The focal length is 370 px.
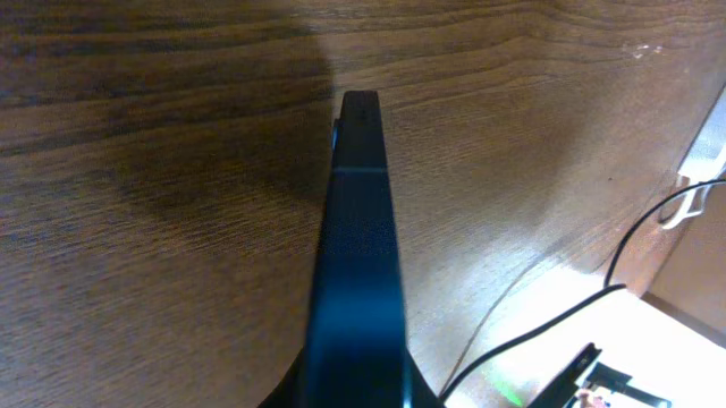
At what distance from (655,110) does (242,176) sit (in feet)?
0.972

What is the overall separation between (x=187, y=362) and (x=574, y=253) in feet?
0.954

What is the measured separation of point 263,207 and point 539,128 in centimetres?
13.1

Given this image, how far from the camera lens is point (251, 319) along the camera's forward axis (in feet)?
0.357

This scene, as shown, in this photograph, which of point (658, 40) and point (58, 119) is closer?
point (58, 119)

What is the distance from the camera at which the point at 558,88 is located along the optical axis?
161mm

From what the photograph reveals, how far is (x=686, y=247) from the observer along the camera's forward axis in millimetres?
751

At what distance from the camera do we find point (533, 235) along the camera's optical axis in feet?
0.719

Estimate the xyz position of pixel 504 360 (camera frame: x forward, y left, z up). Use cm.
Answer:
(30.7, -11.8, -13.1)

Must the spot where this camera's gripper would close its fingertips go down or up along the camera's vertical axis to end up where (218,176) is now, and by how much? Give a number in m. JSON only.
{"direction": "up", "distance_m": 0.040}

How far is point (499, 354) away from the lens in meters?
0.282

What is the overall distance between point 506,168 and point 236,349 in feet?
0.423

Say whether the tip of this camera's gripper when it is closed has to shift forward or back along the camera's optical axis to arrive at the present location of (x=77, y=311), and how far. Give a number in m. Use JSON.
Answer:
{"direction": "back", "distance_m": 0.018}

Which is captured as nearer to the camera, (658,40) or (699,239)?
(658,40)

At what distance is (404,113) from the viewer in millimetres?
110

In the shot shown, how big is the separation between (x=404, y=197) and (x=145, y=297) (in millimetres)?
81

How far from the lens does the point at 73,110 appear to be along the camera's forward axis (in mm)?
62

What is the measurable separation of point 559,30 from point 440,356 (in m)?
0.174

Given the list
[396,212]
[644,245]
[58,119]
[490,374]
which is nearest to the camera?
[58,119]

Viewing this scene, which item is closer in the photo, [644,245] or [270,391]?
[270,391]

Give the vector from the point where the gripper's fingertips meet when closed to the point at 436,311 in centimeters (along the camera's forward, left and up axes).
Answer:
(8.7, -3.7, -1.9)

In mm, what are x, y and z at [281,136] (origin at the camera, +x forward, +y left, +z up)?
(89, 20, 16)

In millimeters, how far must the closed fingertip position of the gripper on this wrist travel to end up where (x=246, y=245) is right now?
38

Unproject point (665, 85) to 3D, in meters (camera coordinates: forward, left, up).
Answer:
(0.248, -0.205, 0.081)

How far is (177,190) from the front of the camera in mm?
79

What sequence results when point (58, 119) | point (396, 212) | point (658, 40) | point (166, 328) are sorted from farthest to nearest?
point (658, 40) → point (396, 212) → point (166, 328) → point (58, 119)

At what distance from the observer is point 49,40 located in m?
0.057
